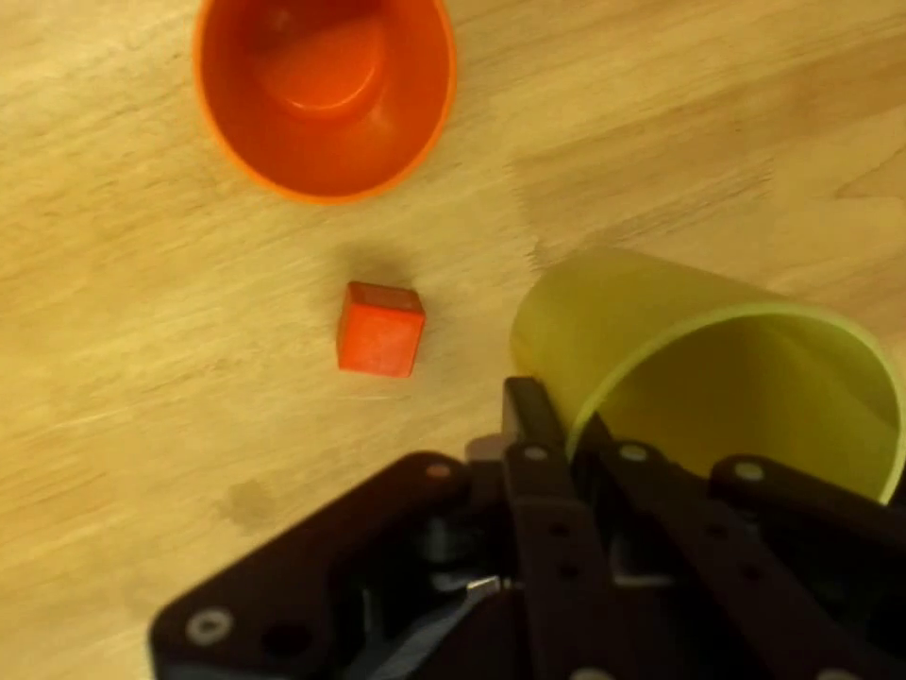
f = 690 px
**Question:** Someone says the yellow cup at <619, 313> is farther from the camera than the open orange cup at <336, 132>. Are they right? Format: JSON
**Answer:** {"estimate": "no"}

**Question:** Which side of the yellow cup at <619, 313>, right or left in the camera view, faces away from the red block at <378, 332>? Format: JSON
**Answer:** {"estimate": "right"}

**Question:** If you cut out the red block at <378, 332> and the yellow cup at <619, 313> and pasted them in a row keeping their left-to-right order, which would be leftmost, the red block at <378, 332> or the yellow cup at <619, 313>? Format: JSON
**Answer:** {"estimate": "the red block"}

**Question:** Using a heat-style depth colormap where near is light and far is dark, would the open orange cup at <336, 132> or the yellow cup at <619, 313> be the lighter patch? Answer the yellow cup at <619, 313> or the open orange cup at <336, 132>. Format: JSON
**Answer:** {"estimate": "the yellow cup"}

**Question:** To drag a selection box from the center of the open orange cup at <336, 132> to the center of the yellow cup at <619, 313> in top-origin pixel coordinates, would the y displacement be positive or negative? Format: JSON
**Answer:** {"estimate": "positive"}

